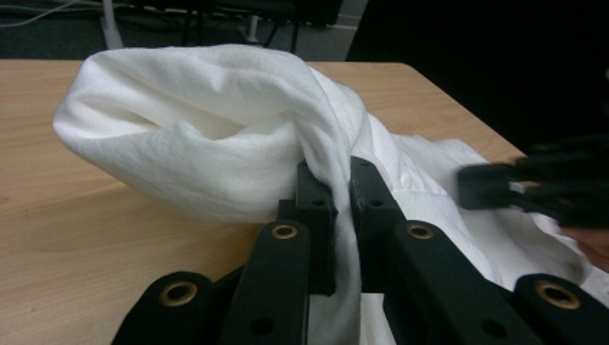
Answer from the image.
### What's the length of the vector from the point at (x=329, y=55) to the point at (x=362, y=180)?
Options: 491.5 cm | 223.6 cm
223.6 cm

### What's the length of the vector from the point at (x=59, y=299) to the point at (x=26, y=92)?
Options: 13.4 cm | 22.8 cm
22.8 cm

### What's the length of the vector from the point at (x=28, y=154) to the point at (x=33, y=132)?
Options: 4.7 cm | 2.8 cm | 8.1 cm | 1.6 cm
2.8 cm

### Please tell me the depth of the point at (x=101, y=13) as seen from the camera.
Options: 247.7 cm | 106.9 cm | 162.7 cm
162.7 cm

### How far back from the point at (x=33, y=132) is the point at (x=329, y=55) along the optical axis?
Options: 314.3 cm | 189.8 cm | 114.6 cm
189.8 cm

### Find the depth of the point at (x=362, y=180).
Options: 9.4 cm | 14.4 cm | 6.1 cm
9.4 cm

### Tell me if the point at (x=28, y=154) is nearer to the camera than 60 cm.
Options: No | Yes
Yes

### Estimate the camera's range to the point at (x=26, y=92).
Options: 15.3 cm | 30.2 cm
30.2 cm

